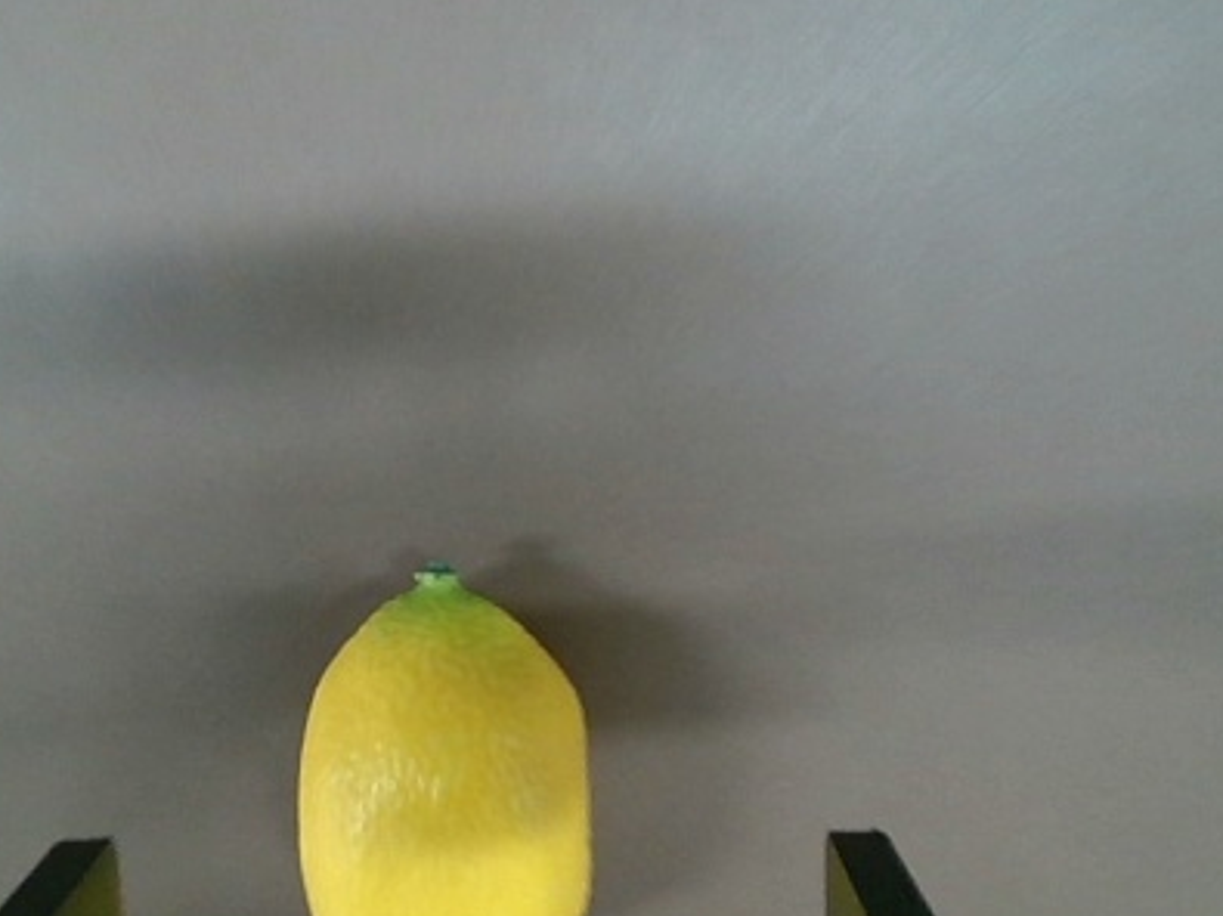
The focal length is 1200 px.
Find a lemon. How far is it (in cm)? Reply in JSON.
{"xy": [447, 750], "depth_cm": 22.8}
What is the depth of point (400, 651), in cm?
23.9
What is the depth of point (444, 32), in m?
0.255
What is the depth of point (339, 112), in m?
0.261
